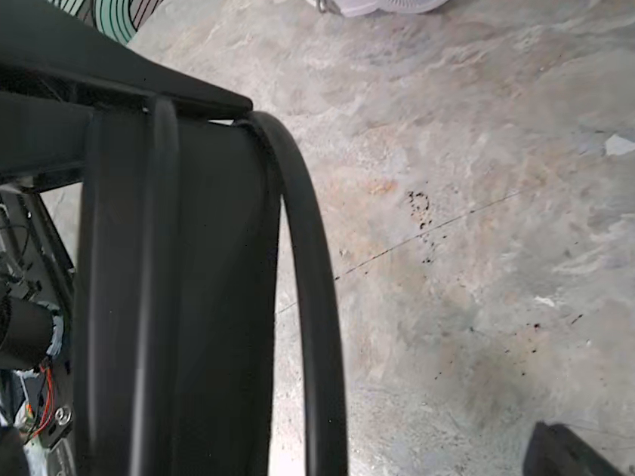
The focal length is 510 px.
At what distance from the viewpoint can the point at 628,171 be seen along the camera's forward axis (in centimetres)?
35.5

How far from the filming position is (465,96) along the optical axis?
420 millimetres

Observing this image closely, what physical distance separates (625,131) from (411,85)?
0.532ft

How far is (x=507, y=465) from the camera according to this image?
338 mm

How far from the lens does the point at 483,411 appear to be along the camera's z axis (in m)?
0.352

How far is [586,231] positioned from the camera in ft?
1.167

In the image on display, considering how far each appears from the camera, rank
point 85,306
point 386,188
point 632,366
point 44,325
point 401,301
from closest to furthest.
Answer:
1. point 85,306
2. point 632,366
3. point 401,301
4. point 386,188
5. point 44,325

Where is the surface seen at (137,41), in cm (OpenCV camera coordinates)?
(-24.6, -25.2, 64.8)

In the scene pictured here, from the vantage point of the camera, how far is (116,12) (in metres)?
0.681

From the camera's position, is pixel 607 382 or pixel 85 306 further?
pixel 607 382

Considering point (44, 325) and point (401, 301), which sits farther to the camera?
point (44, 325)

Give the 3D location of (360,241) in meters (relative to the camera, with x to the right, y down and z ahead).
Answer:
(0.034, 0.000, 0.421)

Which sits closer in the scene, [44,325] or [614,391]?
[614,391]

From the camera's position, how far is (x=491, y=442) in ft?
1.132

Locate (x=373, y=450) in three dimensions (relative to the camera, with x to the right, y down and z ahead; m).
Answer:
(0.036, 0.131, 0.372)

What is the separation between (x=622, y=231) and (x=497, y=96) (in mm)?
129

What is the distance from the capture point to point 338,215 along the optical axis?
1.437ft

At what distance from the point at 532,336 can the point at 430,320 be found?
65 mm

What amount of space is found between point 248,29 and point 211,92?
1.527ft

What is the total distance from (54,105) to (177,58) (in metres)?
0.524

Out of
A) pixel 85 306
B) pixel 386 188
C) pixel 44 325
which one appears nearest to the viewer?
pixel 85 306

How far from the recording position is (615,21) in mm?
386

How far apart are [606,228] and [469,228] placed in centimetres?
8.4
